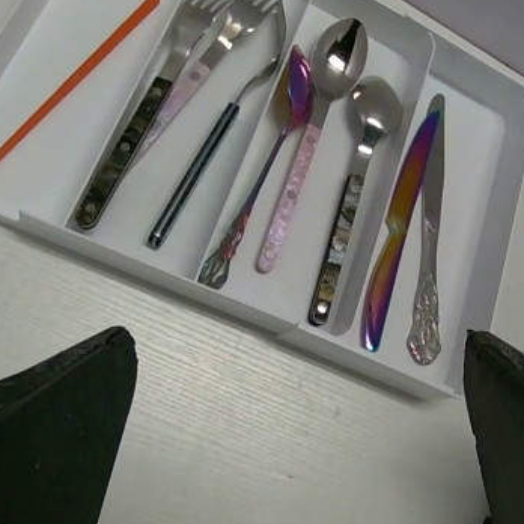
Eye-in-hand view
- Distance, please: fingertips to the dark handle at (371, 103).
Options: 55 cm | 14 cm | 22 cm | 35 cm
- 35 cm
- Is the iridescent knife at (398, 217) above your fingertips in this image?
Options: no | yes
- yes
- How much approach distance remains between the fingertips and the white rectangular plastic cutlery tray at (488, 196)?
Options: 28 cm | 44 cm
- 28 cm
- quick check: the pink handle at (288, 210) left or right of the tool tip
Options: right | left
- left
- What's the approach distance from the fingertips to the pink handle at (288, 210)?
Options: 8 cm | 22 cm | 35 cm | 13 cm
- 22 cm
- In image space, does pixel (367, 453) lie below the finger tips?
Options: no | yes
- yes
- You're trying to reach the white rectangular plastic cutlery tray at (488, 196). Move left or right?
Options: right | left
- right
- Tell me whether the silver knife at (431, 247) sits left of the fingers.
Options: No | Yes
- No
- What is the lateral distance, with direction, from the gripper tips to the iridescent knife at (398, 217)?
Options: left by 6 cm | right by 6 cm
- right by 6 cm
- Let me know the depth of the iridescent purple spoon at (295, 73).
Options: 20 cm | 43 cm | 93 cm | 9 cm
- 43 cm
